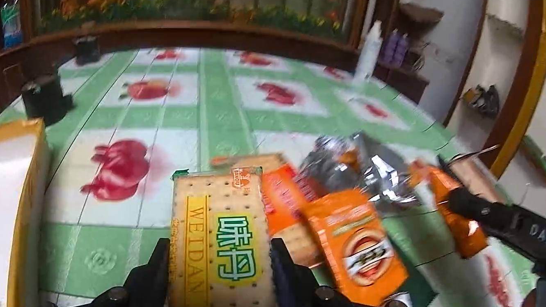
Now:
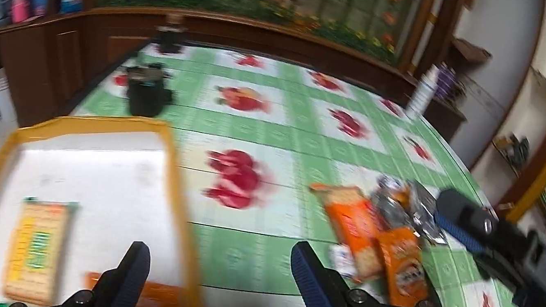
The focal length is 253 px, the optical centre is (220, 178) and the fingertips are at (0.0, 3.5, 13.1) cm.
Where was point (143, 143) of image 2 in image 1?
[22, 147]
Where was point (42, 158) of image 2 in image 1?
out of view
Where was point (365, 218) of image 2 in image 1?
[286, 187]
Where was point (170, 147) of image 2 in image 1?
[42, 145]
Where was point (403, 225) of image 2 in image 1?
[350, 189]
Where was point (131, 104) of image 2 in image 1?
[27, 115]
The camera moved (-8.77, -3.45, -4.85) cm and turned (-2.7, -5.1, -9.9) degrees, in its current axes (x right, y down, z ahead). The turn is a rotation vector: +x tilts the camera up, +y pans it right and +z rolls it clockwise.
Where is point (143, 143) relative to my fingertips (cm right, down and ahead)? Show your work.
Match in image 1: (22, 147)
Lens distortion: too large to triangulate
Depth by eye ≈ 26.4 cm
Right of the camera ≈ -8.4 cm
Down from the camera ≈ -3.8 cm
Offset = (right, down, depth) - fingertips = (-8.4, -3.8, 26.4) - (0.0, 3.5, 13.1) = (-8.4, -7.3, 13.3) cm
If I closed now, would that point be between the fingertips? no
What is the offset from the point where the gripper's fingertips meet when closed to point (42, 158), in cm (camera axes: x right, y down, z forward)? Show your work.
Match in image 1: out of view, so can't triangulate
Depth by eye ≈ 23.0 cm
Right of the camera ≈ -20.0 cm
Down from the camera ≈ -2.2 cm
Offset = (right, down, depth) - fingertips = (-20.0, -2.2, 23.0) - (0.0, 3.5, 13.1) = (-20.0, -5.7, 9.9) cm
If I closed now, would that point be between the fingertips? no
